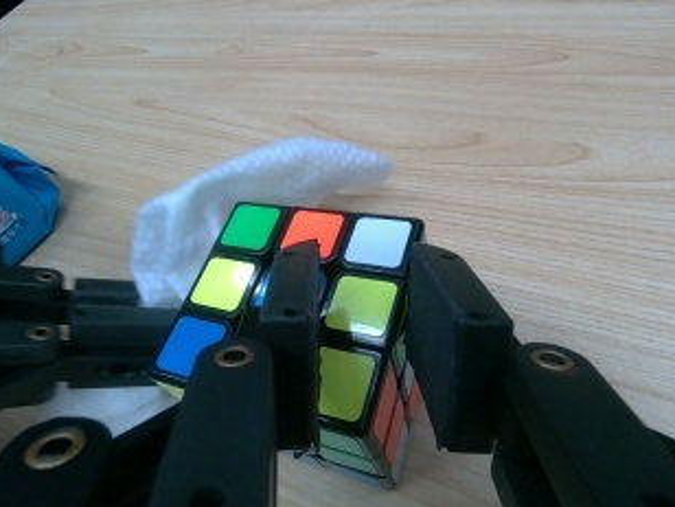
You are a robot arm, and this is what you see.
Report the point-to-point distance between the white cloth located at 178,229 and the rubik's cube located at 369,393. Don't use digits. eight centimetres
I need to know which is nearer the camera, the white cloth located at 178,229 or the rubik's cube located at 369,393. the rubik's cube
